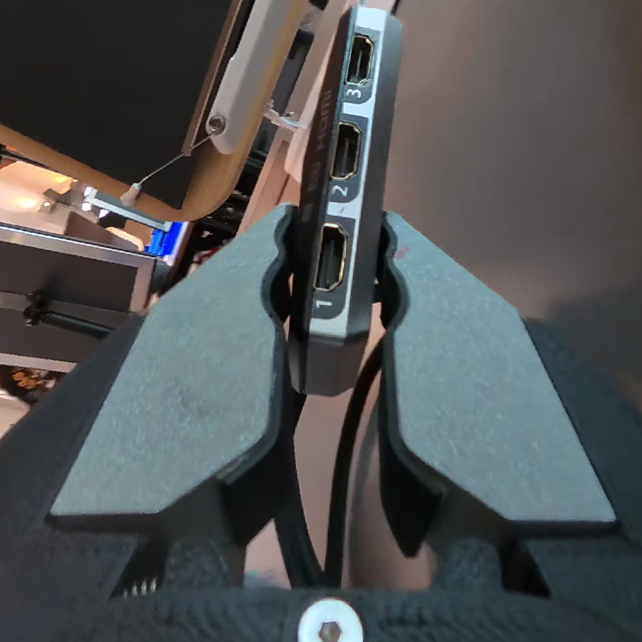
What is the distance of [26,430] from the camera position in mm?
77

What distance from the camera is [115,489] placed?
70 mm

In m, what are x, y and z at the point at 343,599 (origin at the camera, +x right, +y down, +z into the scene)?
(0.002, 0.027, 0.056)

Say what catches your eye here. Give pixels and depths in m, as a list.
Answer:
- switch (351, 178): 0.117 m

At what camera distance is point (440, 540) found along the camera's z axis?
74 millimetres

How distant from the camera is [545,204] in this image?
168 millimetres

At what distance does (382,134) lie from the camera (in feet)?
0.402

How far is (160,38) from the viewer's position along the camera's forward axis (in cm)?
33.3

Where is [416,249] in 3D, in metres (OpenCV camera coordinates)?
(0.020, -0.016, 0.111)

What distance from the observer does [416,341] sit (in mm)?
90

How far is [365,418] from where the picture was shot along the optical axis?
9.56 inches
